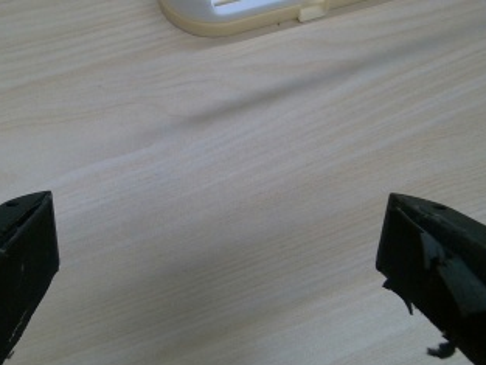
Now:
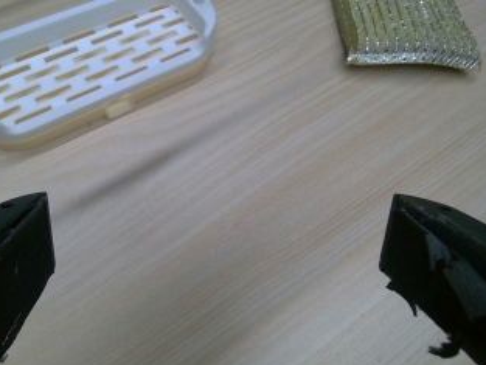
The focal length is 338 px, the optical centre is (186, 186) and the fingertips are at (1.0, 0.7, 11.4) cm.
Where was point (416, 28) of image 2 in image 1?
out of view
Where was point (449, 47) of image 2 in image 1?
out of view
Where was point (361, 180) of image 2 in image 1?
out of view
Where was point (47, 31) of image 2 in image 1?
out of view
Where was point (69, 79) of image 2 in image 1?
out of view
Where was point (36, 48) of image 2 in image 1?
out of view
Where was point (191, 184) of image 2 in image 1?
[381, 97]
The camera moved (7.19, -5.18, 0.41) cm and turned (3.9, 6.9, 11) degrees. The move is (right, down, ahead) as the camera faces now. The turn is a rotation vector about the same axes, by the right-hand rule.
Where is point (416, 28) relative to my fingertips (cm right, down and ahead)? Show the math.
Match in image 1: out of view, so can't triangulate
Depth ≈ 23.5 cm
Right of the camera ≈ 16.2 cm
Down from the camera ≈ -11.1 cm
Offset = (right, down, depth) − fingertips = (16.2, -11.1, 23.5) − (1.0, 0.7, 11.4) = (15.2, -11.8, 12.1) cm
Between the fingers? no
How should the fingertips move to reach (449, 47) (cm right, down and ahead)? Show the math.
Match in image 1: out of view, so can't triangulate
Depth ≈ 22.8 cm
Right of the camera ≈ 17.9 cm
Down from the camera ≈ -9.5 cm
Offset = (right, down, depth) − fingertips = (17.9, -9.5, 22.8) − (1.0, 0.7, 11.4) = (16.9, -10.2, 11.4) cm
Between the fingers? no
